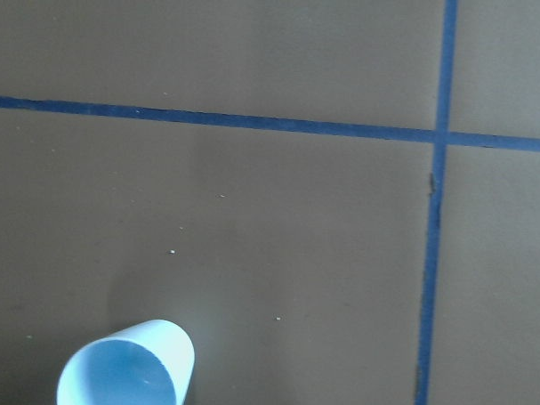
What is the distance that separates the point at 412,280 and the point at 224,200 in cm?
16.2

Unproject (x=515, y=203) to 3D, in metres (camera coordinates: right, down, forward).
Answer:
(0.191, 0.001, 0.322)

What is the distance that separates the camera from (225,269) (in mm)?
333

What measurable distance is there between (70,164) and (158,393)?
199 mm

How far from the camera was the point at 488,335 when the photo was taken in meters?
0.321

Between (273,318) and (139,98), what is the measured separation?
0.211m

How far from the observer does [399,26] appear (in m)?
0.328

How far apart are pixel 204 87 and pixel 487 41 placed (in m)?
0.229

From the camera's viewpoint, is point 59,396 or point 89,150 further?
point 89,150

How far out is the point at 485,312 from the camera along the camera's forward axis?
1.055ft

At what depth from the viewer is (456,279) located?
323 mm

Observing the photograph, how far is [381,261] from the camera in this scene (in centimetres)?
32.6

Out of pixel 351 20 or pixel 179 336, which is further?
pixel 351 20

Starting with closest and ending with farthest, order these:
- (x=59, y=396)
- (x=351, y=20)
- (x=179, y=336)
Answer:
(x=59, y=396), (x=179, y=336), (x=351, y=20)

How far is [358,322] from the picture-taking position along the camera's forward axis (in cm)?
32.6

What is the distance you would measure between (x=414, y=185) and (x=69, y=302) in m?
0.295

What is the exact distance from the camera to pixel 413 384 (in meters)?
0.323

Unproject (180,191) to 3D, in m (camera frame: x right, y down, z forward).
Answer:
(-0.073, -0.009, 0.336)

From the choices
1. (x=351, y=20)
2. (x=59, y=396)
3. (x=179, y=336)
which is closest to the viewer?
(x=59, y=396)

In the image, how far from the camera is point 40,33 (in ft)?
1.129

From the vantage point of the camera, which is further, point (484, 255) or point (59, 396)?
point (484, 255)

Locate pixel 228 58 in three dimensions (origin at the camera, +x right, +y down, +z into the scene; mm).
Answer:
(-34, -118, 335)

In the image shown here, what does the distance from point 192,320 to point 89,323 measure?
0.086 meters
